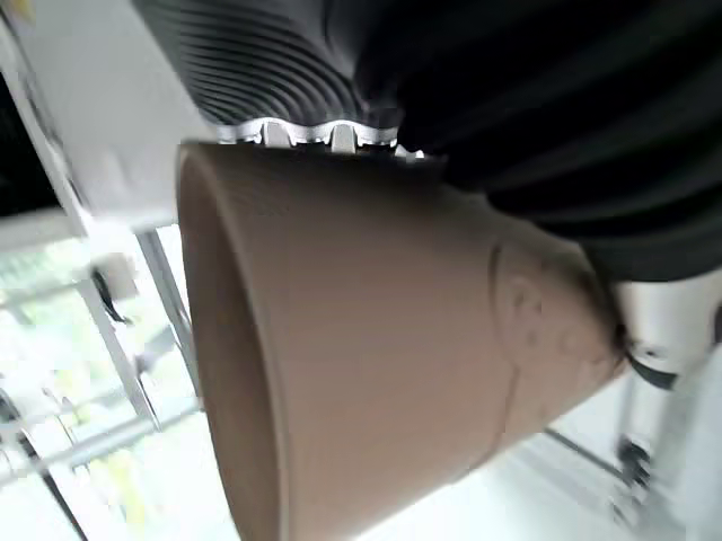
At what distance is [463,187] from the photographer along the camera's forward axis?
72mm

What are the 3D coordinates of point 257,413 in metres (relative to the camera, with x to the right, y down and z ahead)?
(-0.035, 0.038, 0.110)

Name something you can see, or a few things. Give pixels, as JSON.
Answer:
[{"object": "mug", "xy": [372, 361]}]

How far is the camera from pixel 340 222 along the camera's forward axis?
6.3 cm

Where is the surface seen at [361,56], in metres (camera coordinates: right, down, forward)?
(-0.001, -0.042, 0.063)

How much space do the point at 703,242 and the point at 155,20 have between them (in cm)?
16.4

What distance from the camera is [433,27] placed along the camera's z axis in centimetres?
5.1

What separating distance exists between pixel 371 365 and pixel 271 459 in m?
0.057

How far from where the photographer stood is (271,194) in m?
0.061

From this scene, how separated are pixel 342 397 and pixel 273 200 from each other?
0.037 meters

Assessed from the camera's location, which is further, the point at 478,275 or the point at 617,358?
the point at 617,358

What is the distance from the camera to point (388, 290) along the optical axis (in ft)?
0.210

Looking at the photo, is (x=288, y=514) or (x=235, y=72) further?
(x=235, y=72)

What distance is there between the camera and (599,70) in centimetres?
4.8

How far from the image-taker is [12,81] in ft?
3.547

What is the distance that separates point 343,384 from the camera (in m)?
0.063

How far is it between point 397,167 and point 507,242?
0.029 metres

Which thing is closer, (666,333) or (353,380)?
(353,380)
